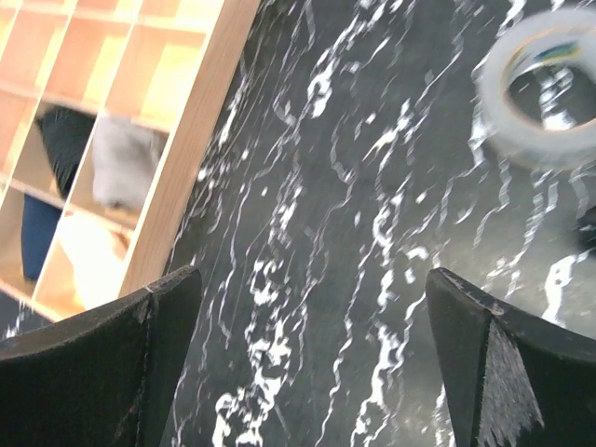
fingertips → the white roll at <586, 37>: 11 inches
